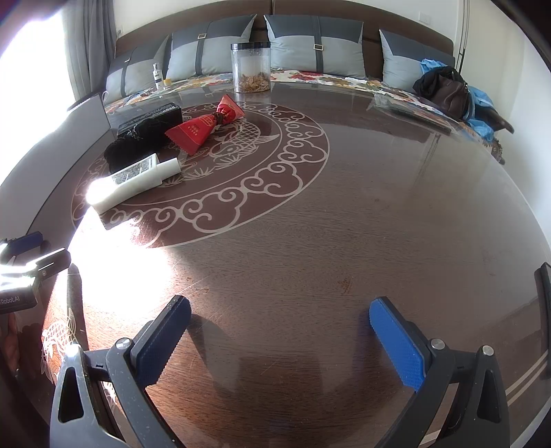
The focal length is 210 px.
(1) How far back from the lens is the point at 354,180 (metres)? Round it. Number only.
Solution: 0.18
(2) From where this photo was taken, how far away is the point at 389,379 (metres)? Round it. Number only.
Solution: 0.08
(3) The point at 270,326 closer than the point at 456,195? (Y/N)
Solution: Y
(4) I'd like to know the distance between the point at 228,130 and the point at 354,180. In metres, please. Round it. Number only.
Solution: 0.17
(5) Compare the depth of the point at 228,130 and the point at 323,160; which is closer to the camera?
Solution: point at 323,160
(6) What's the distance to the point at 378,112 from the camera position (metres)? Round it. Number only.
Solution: 0.32
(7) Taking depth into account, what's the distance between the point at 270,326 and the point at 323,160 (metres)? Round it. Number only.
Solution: 0.16
